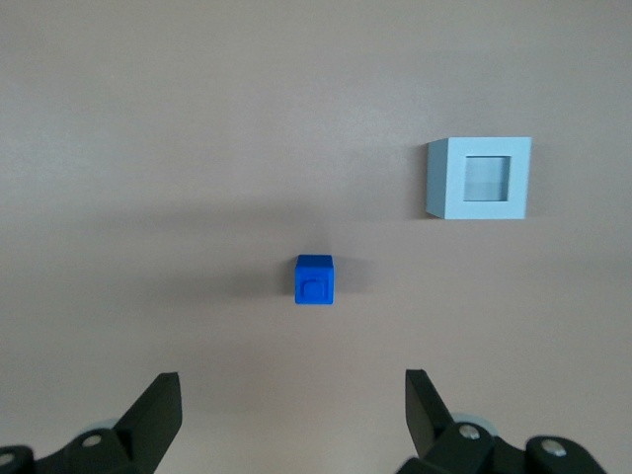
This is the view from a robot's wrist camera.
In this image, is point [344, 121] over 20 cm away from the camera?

Yes

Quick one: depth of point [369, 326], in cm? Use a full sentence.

Point [369, 326] is at a depth of 52.8 cm.

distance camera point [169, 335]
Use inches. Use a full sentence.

The camera is separated from point [169, 335] by 20.9 in.

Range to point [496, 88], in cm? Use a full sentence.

Point [496, 88] lies at roughly 47.2 cm from the camera.

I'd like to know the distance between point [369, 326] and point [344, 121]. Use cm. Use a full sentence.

In the real scene, point [369, 326] and point [344, 121] are separated by 27.6 cm, point to point.

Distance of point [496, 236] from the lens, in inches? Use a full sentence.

Point [496, 236] sits 19.9 in from the camera.

